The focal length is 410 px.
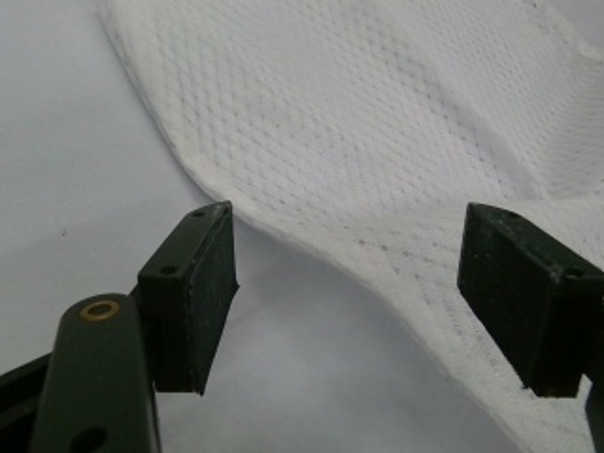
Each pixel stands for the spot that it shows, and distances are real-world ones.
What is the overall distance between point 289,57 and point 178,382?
0.511 ft

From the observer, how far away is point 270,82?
0.583 feet

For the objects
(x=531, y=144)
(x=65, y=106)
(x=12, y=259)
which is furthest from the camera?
(x=531, y=144)

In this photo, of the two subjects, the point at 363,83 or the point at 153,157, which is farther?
the point at 363,83

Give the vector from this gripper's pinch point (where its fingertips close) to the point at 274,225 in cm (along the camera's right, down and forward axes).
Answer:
(-2.2, -0.7, 3.7)

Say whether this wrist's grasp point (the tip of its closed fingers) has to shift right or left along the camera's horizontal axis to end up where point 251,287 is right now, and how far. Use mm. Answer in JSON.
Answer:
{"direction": "left", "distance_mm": 29}

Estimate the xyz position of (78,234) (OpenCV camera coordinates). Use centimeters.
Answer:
(-7.2, 0.3, 13.1)

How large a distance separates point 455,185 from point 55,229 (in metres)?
0.16

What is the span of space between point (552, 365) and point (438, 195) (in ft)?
0.37

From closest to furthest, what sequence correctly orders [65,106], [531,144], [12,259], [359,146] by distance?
[12,259], [65,106], [359,146], [531,144]

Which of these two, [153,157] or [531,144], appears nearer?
[153,157]

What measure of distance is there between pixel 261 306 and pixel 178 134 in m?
0.07

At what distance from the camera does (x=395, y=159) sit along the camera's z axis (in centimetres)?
17.8

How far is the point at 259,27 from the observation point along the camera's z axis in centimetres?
19.0

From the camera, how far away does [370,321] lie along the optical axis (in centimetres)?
14.7

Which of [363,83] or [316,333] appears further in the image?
[363,83]

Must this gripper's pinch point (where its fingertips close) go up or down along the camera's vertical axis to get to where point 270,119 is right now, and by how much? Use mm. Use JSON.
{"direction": "up", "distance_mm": 51}

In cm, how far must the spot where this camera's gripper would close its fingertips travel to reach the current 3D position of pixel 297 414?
5.6

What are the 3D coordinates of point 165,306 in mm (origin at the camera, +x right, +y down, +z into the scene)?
(-24, 14, 71)

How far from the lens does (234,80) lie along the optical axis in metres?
0.17

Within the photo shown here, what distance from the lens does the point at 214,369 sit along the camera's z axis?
126 mm

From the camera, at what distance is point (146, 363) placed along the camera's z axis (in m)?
0.06

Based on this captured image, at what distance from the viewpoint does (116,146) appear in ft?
0.48

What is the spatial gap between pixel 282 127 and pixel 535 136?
0.469 ft

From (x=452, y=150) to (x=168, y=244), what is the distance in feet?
0.50

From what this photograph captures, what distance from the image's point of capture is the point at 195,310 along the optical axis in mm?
75

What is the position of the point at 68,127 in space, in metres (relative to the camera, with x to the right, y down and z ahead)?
(-0.083, -0.035, 0.145)
